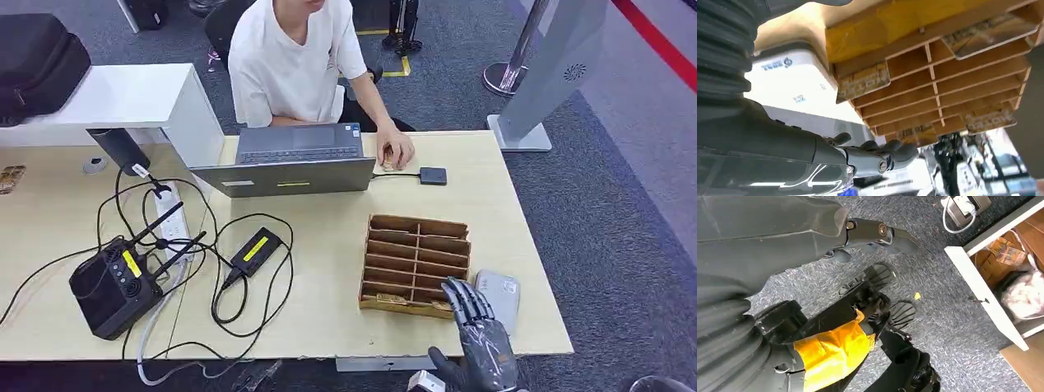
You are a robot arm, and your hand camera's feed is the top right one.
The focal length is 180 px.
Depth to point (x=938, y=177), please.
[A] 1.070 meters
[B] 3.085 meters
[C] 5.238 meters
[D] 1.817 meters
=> D
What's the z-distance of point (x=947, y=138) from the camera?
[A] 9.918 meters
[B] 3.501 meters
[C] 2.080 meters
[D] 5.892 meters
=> C
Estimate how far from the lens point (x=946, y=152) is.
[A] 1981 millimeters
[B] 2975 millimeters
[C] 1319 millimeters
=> A
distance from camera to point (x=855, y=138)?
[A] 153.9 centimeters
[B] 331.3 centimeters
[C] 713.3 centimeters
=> A
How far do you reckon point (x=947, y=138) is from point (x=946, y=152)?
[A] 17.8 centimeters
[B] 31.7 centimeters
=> A
